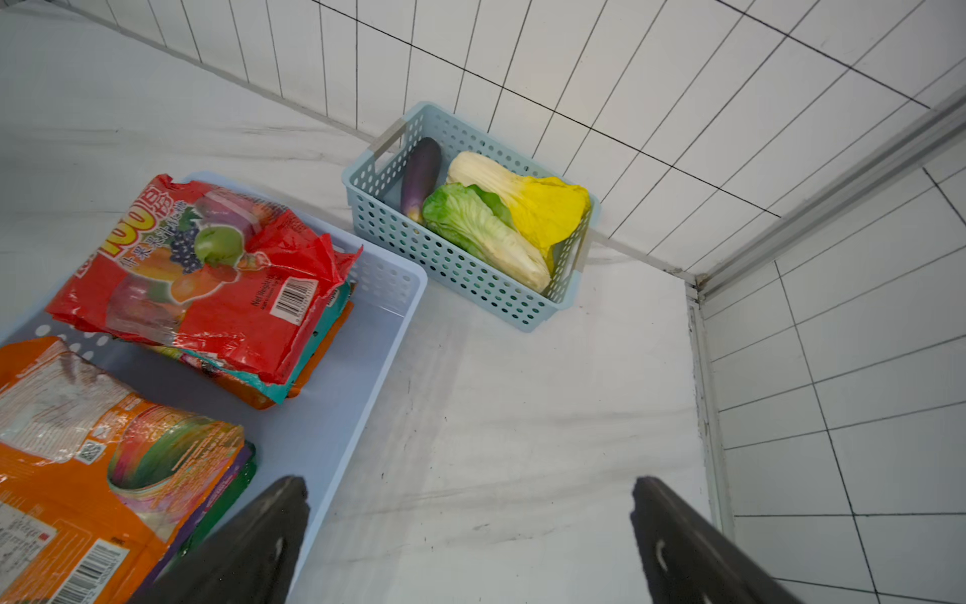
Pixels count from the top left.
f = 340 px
How far to go forward till I'm level with the red bag seen at (209, 282)?
=> Approx. 160 millimetres.
Sideways, where's the red bag seen at (209, 282) compared to the fingertips?
=> Close to 190 millimetres to the left.
What forward advance puts the fingertips level with the orange bag seen at (79, 471)?
=> I'd say 78 millimetres.
Does the end effector need a leftward or rightward shift to align with the orange bag seen at (79, 471)?
=> Looks like left.
